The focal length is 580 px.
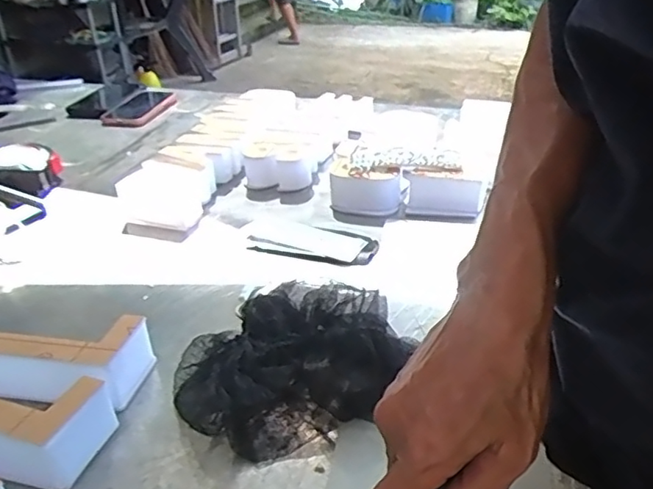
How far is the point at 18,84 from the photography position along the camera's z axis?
3.532ft

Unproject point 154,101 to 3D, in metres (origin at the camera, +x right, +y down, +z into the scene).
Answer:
(-0.308, -0.257, 1.060)

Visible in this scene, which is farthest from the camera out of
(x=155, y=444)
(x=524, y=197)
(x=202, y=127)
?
(x=202, y=127)

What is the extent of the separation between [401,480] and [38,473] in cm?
23.3

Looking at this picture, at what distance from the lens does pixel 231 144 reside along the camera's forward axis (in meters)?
0.78

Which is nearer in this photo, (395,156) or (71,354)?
(71,354)

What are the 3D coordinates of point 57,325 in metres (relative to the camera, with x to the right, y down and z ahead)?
(-0.239, 0.073, 0.532)

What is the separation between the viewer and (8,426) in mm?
366

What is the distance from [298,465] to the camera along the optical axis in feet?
1.25

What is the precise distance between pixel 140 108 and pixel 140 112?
0.65 inches

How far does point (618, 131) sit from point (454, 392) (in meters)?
0.14

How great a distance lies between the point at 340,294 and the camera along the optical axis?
486mm

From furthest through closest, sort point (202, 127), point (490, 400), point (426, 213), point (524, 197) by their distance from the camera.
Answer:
point (202, 127) → point (426, 213) → point (524, 197) → point (490, 400)

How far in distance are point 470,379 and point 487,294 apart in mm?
45

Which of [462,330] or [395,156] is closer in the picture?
[462,330]

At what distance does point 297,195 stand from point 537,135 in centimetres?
43.2

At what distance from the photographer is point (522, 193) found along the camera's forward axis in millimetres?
308

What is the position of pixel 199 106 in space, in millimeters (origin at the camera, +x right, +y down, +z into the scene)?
(-230, -251, 1069)

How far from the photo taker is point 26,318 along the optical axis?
53.3cm

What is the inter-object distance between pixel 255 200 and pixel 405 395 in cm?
48.1

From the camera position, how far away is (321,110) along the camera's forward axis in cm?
89.4

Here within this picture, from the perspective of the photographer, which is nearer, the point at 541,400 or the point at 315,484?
the point at 541,400

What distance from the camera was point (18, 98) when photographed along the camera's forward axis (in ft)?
3.46
